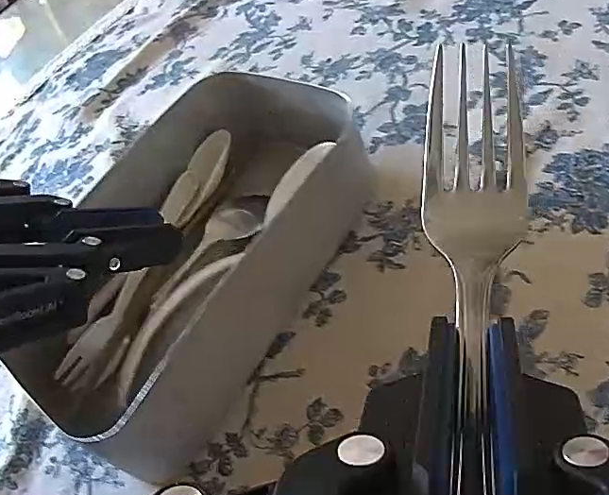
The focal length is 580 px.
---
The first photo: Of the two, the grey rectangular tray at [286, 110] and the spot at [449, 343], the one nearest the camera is the spot at [449, 343].
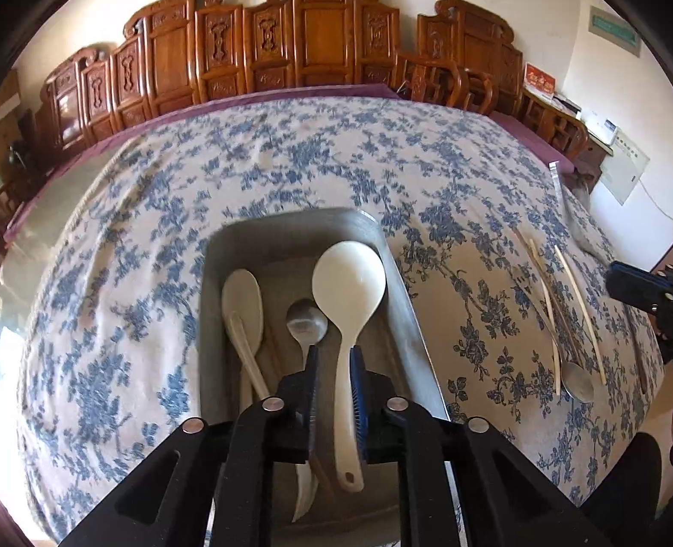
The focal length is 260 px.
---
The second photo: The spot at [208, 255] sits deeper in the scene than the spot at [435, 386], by 0.039 m.
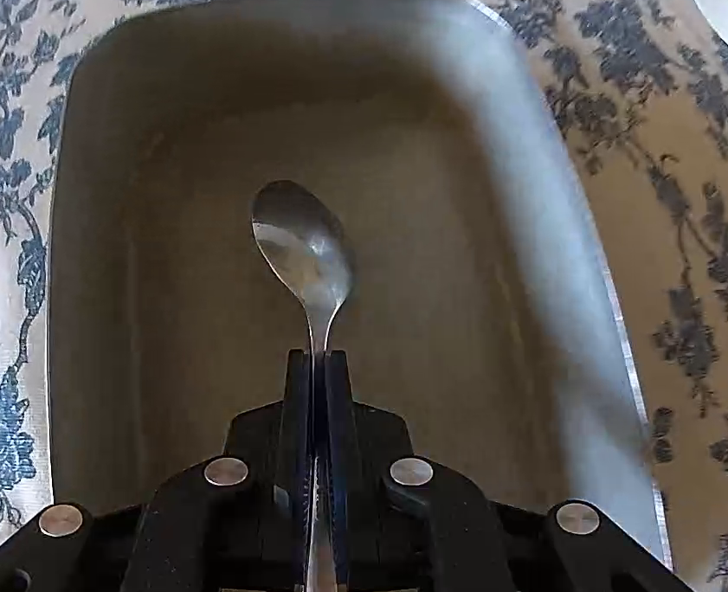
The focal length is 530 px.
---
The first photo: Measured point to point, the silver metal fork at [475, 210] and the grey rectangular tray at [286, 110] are 0.206 m apart.
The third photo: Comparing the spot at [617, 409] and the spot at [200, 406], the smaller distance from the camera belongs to the spot at [617, 409].
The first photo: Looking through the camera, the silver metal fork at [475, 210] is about 0.141 m away.
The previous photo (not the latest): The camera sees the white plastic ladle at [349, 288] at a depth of 0.190 m.
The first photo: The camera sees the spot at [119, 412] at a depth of 0.280 m.
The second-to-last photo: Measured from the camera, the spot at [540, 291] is 0.222 m away.
